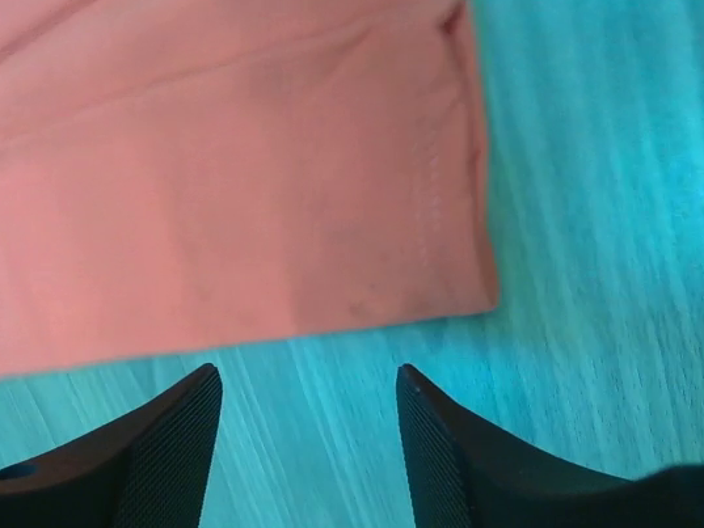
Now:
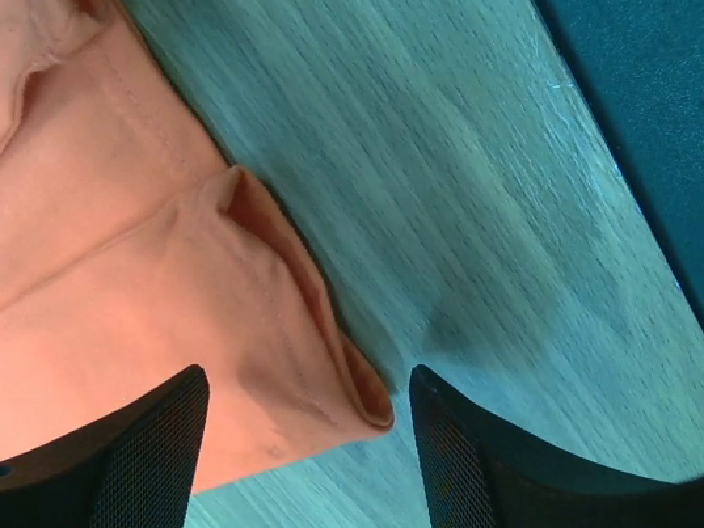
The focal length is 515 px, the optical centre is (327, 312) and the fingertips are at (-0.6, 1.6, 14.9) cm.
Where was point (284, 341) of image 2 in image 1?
[428, 189]
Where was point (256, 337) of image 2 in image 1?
[398, 180]
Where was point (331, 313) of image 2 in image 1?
[486, 170]
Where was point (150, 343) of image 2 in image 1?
[274, 164]
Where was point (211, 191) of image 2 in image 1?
[417, 18]
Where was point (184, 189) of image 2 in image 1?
[386, 8]
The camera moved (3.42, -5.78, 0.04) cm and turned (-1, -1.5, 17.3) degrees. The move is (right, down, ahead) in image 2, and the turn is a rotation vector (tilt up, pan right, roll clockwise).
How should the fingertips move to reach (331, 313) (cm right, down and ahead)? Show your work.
Match in image 1: (486, 170)
Lens distortion: small
With the camera's turn undone = (486, 170) rotated by (1, 1.5, -17.3) degrees = (450, 116)
Shift in y = 116 - 313 = -197 px
Pixels from centre = 116 - 312 = -196 px
Depth = (focal length × move down - pixels from centre × move ahead) / shift = (515 × (-5.78) - (-196) × 0.04) / (-197) = (-2976.7 - (-7.84)) / (-197) = -2968.86 / (-197) = 15.1 cm
Right of the camera = (x - centre x) × depth / focal length = (331 - 327) × 15.1 / 515 = 0.1 cm
Down from the camera = (y - centre y) × depth / focal length = (313 - 312) × 15.1 / 515 = 0.0 cm
From the fingertips = (right, down, depth) - fingertips = (0.1, 0.0, 15.1) - (-0.6, 1.6, 14.9) = (0.7, -1.6, 0.2) cm
Is that point where the fingertips would close? maybe
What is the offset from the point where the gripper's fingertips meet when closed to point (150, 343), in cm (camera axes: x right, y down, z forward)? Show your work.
Match in image 1: (274, 164)
Lens distortion: small
With the camera's turn undone = (274, 164) rotated by (1, 1.5, -17.3) degrees = (244, 175)
Shift in y = 175 - 343 = -168 px
Pixels from centre = 175 - 312 = -137 px
Depth = (focal length × move down - pixels from centre × move ahead) / shift = (515 × (-5.78) - (-137) × 0.04) / (-168) = (-2976.7 - (-5.48)) / (-168) = -2971.22 / (-168) = 17.7 cm
Right of the camera = (x - centre x) × depth / focal length = (150 - 327) × 17.7 / 515 = -6.1 cm
Down from the camera = (y - centre y) × depth / focal length = (343 - 312) × 17.7 / 515 = 1.1 cm
From the fingertips = (right, down, depth) - fingertips = (-6.1, 1.1, 17.7) - (-0.6, 1.6, 14.9) = (-5.5, -0.5, 2.8) cm
Is that point where the fingertips would close? no
